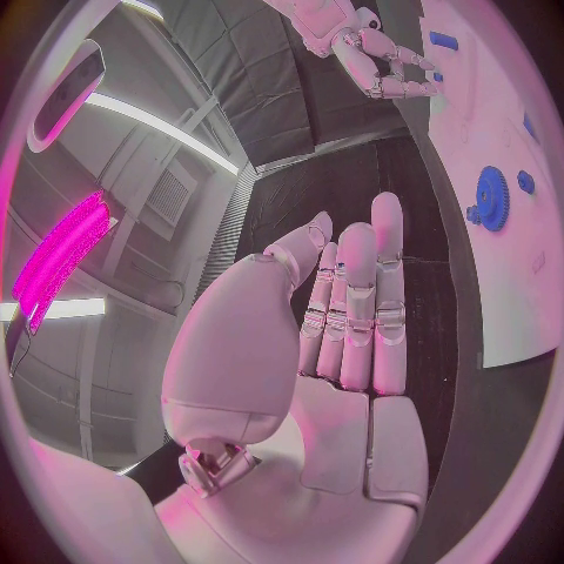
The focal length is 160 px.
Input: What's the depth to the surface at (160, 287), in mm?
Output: 1377
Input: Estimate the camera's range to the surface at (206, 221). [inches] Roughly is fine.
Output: 63
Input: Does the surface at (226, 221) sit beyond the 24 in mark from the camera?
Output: Yes.
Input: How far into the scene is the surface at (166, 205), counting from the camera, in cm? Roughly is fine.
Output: 138
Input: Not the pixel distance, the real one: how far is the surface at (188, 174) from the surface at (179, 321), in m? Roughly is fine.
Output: 1.39
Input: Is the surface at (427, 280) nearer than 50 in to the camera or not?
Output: Yes.
